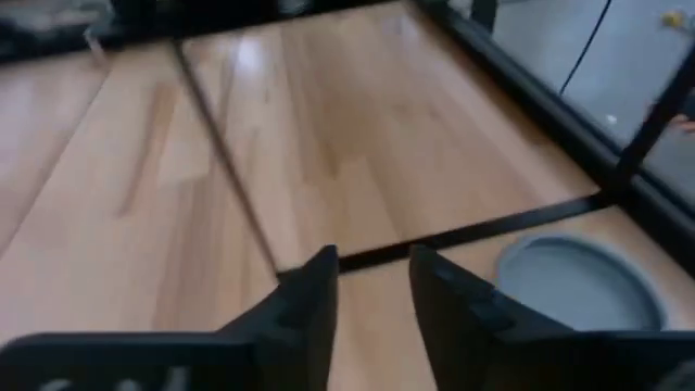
> How far is it from the grey bowl seen at (575, 284) over to the spot at pixel (522, 219)? Use centimeters. Format: JSON
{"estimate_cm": 6.7}
> Tell me the distance between the spot at pixel (215, 91) and the spot at pixel (495, 307). Use centimeters. Format: JSON
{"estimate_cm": 36.6}
> Calculate the distance from the spot at pixel (313, 180) to the spot at pixel (201, 275). Use centimeters. Format: JSON
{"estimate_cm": 9.8}
> In this picture, how far from the camera is the grey bowl seen at (575, 284)? Use centimeters. Format: JSON
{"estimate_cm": 15.1}
> The spot at pixel (313, 180) — depth? Use centimeters. Format: JSON
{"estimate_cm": 25.7}
> Is the spot at pixel (516, 111) nearer the camera than the spot at pixel (201, 275) is? Format: JSON
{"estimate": false}
> Depth comparison between the spot at pixel (558, 123) and the spot at pixel (495, 307): which is farther? Format: JSON
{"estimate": "spot at pixel (558, 123)"}
> What's the z-distance of the spot at pixel (215, 91) from the camera? Use centimeters. Format: JSON
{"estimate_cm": 36.6}
